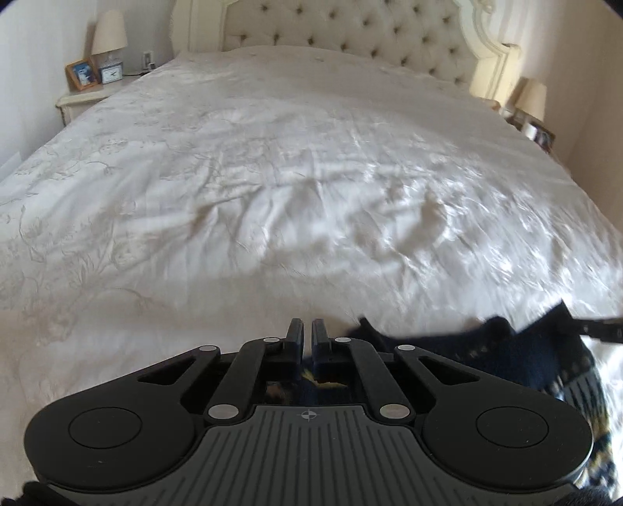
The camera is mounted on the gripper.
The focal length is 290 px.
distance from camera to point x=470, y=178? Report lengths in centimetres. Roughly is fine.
54

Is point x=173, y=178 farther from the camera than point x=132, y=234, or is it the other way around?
point x=173, y=178

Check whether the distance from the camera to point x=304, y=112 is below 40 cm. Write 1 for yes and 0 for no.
0

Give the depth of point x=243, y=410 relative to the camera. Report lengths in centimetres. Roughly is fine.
6

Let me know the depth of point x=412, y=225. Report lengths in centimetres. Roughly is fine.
38

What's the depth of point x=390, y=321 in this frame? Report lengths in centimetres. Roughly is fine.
26

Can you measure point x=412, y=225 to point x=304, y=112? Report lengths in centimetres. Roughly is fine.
41

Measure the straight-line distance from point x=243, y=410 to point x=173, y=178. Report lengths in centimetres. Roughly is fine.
37

